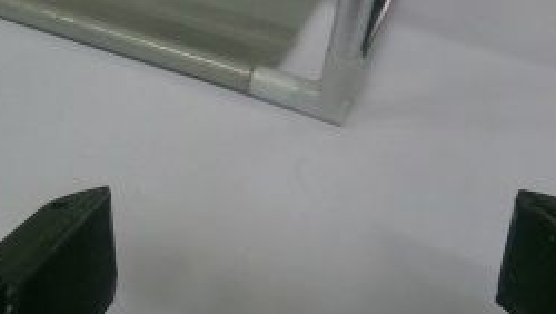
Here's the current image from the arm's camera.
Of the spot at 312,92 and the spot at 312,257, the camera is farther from the spot at 312,92.
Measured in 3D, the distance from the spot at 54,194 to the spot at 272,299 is 7.4cm.
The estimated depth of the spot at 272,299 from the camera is 12.8cm.
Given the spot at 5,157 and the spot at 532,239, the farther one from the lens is the spot at 5,157.
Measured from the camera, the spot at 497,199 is 15.9cm away.
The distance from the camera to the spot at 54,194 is 14.5cm.
